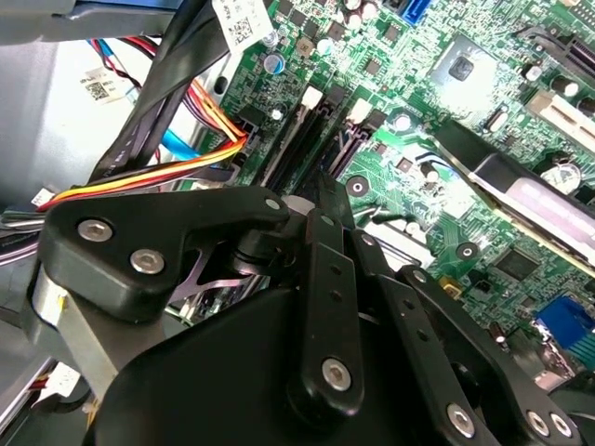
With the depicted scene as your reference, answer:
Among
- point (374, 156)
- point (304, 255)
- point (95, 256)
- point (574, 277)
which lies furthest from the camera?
point (574, 277)

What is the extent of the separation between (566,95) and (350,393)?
0.548 feet

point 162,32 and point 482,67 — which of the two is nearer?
point 162,32

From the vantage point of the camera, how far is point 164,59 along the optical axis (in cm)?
11.1

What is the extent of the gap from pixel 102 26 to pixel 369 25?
11.2cm

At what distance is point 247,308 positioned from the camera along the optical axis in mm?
78

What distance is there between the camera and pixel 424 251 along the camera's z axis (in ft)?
0.670

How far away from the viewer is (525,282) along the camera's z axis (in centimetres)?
21.6

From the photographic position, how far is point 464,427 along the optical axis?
0.208ft

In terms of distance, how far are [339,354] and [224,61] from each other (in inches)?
5.78

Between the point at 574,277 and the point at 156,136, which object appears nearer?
the point at 156,136

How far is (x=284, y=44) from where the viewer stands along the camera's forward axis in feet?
0.535

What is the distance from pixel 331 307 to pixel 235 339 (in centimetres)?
2.2

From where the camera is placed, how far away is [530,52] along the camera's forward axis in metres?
0.158

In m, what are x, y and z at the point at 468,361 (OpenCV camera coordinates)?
(0.046, 0.038, 0.097)

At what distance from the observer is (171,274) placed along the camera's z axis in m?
0.072

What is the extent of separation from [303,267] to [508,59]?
0.461 ft

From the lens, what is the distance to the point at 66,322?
7.2cm

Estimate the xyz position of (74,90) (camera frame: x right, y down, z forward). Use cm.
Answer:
(-11.9, -7.0, 19.6)

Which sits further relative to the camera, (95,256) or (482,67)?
(482,67)

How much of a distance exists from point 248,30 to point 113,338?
0.079 m

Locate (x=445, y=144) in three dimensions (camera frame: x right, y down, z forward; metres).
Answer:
(0.056, -0.029, 0.138)

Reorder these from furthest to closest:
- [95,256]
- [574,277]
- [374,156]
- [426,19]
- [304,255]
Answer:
[574,277]
[374,156]
[426,19]
[304,255]
[95,256]
